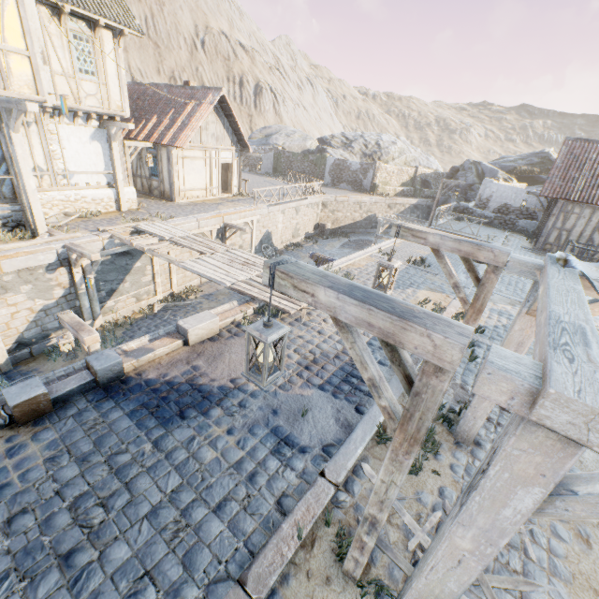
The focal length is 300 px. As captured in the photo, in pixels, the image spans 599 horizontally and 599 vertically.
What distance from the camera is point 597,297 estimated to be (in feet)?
10.7

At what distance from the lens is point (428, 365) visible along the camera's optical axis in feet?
6.01

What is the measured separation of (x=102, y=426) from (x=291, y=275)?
12.8 ft

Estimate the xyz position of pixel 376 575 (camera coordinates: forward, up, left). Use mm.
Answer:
(3111, -2863, -802)

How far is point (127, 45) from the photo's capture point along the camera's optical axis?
5238 centimetres

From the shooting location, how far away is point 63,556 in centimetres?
294

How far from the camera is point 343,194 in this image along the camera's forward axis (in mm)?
29641

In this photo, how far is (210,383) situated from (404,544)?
3543 millimetres

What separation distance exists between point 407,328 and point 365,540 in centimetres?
221

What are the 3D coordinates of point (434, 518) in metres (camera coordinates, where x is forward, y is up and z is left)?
(3.62, -2.65, -1.64)

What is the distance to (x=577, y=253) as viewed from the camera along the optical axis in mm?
14922

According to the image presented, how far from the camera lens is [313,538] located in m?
3.33

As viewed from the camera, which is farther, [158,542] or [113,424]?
[113,424]

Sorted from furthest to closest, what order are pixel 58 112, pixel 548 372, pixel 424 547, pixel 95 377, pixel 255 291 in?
pixel 58 112
pixel 255 291
pixel 95 377
pixel 424 547
pixel 548 372

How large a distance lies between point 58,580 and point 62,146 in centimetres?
1437

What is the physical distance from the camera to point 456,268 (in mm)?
12852

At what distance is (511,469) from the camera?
63.9 inches

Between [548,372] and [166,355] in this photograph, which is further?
[166,355]

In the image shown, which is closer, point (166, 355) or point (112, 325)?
point (166, 355)

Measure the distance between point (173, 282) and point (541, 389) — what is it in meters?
14.6

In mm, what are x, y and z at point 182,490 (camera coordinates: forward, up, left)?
(3605, -2304, 1414)

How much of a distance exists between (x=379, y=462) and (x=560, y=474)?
3.13 m

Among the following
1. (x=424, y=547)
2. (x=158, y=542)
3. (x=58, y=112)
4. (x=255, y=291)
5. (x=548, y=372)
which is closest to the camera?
(x=548, y=372)
